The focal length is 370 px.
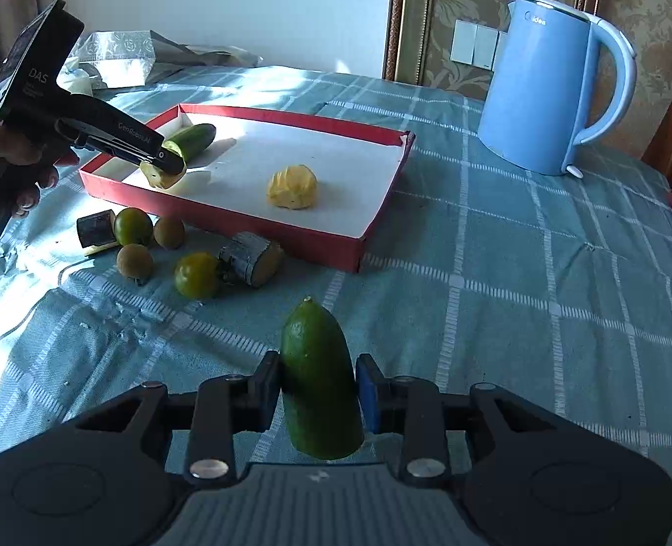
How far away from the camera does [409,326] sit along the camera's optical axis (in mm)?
250

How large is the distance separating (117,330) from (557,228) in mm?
419

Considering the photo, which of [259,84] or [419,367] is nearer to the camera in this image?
[419,367]

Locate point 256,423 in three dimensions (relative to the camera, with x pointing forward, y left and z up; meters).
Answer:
(0.090, 0.021, -0.040)

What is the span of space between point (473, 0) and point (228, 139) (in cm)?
54.5

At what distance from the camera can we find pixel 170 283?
0.857ft

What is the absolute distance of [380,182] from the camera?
36.3 cm

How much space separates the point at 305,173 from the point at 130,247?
0.165 metres

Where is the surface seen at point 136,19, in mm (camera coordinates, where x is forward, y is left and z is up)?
(756, 560, 731)

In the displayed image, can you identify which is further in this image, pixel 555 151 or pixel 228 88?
pixel 228 88

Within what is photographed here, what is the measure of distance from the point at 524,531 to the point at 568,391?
0.228 metres

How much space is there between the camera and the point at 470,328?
0.828 ft

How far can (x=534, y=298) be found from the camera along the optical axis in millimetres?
275

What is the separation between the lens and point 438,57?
2.072 feet

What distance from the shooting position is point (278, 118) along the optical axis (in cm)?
41.3

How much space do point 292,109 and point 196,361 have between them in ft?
1.338

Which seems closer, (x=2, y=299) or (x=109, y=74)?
(x=2, y=299)

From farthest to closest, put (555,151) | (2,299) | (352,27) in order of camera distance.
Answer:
(352,27), (555,151), (2,299)

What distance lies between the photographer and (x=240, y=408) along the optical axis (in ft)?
0.290

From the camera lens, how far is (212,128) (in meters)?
0.389

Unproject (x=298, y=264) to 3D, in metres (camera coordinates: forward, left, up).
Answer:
(0.283, 0.028, 0.006)

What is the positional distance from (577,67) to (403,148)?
0.256m

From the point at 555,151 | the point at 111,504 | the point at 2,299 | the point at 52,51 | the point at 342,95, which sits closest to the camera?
the point at 111,504
